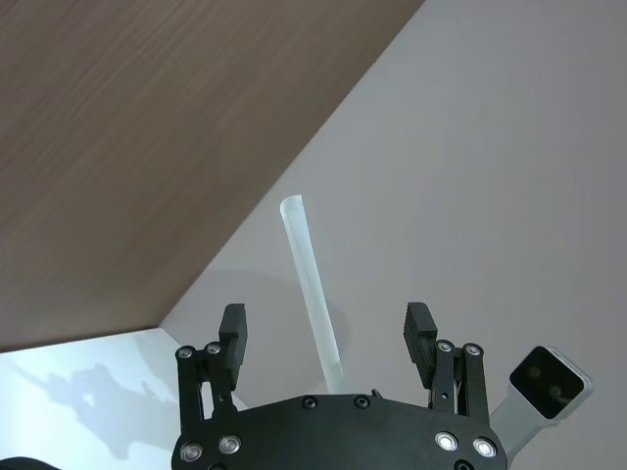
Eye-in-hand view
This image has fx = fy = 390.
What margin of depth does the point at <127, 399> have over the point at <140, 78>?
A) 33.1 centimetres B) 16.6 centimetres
B
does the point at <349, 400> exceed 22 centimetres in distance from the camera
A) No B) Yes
A
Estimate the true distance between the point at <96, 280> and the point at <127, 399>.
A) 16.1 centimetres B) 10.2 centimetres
A
